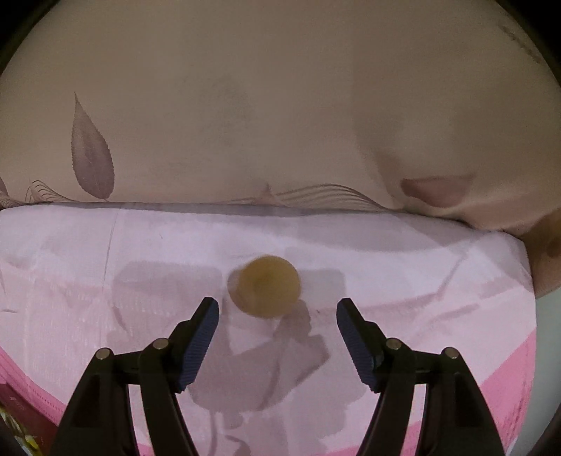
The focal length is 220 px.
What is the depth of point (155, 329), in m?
0.127
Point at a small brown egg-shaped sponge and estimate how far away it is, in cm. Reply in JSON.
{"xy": [267, 290], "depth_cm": 14.7}
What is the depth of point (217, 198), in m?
0.162
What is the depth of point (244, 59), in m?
0.075
